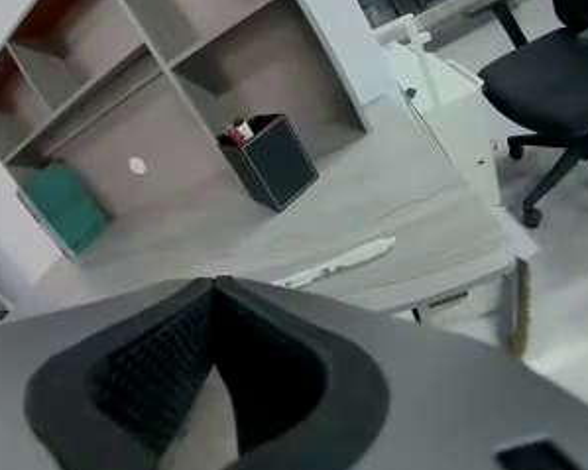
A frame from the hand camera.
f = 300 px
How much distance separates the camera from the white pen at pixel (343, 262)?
About 31.9 centimetres.
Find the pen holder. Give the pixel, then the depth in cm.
(270, 164), 40.1 centimetres
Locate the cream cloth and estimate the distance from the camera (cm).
Cream cloth not visible.
